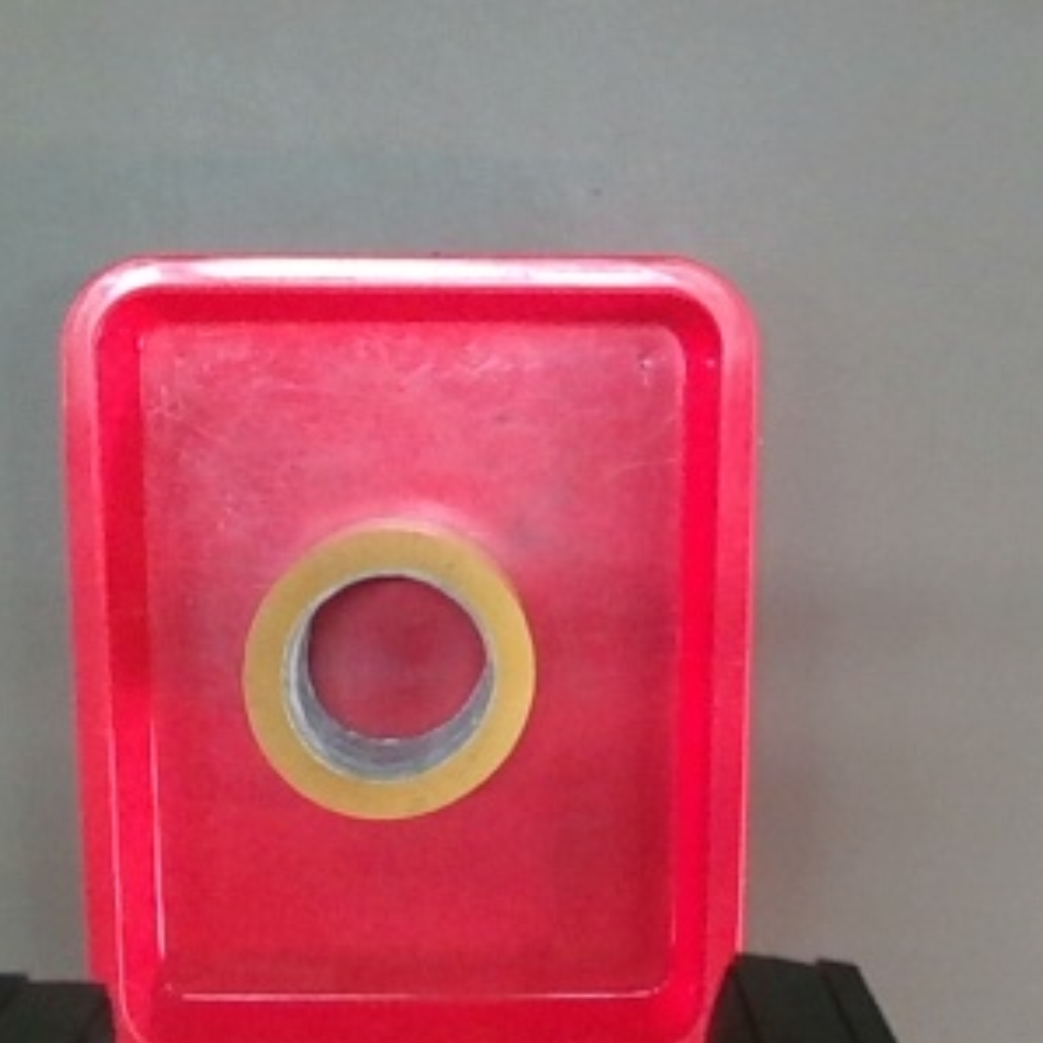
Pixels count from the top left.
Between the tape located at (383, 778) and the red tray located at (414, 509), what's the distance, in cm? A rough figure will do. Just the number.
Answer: 11
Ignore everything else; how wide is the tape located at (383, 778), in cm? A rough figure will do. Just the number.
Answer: 11
